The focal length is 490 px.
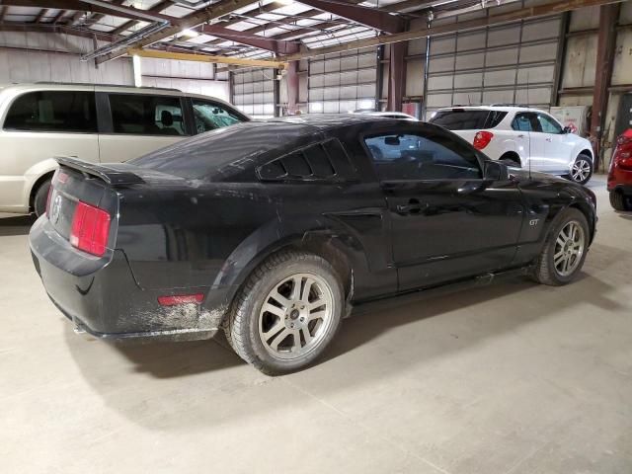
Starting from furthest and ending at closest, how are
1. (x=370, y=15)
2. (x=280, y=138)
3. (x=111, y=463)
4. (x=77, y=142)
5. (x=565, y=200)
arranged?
(x=370, y=15) > (x=77, y=142) > (x=565, y=200) > (x=280, y=138) > (x=111, y=463)

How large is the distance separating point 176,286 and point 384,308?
128 centimetres

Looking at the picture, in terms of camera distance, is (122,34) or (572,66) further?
(122,34)

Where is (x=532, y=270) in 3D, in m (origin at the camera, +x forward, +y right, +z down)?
(3.89, 1.74, 0.27)

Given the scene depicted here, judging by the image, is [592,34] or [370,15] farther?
[370,15]

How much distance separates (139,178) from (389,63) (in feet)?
57.4

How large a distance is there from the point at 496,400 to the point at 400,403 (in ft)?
1.55

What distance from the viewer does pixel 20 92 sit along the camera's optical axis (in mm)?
5297

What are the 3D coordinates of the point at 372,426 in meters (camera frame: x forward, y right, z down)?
(2.15, 0.25, 0.84)

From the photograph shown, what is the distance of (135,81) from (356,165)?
22563 mm

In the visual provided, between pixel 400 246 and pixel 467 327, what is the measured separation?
0.84 meters

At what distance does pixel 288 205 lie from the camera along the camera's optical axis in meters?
2.45

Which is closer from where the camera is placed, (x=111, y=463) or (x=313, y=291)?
(x=111, y=463)

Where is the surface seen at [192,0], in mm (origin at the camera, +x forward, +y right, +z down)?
(14883, -3796, -7244)

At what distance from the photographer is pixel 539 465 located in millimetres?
1916

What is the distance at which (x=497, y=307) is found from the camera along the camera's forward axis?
3590mm

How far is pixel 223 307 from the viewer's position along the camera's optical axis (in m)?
2.31

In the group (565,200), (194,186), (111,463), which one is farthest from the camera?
(565,200)

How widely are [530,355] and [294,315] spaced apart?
4.68ft

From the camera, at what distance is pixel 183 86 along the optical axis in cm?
2666

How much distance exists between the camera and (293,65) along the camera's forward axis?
22.5m

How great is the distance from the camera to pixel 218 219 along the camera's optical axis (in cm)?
224

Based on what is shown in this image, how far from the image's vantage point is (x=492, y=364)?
8.96 feet
